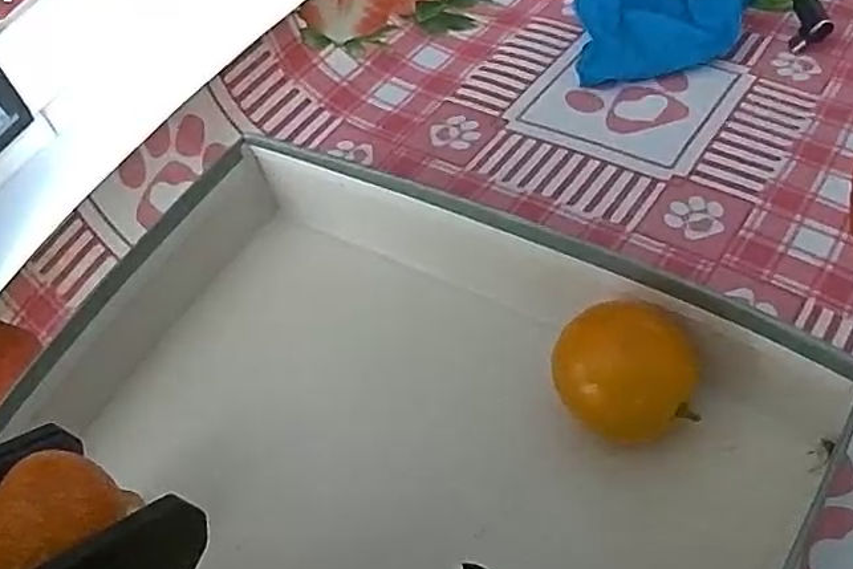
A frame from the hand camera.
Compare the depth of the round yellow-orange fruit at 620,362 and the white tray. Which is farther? The white tray.
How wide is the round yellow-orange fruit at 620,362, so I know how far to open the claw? Roughly 3.5 centimetres.
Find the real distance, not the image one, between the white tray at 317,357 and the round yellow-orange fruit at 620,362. Roughly 9.7 centimetres.
